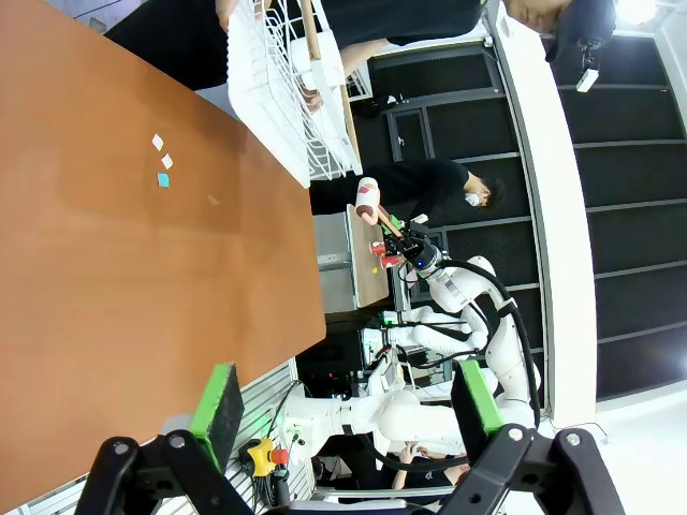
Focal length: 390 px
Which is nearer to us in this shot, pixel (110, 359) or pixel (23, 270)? Pixel (23, 270) is nearer.
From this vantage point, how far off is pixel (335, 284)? Depth: 2.36 meters.
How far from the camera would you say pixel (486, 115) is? Close to 3.79 meters.
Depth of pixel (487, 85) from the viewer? Approximately 3.78 meters.
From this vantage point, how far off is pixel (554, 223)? Depth: 3.45 meters.
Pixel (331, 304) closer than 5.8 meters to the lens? yes
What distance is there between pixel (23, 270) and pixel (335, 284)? Roughly 2.07 meters in a straight line.
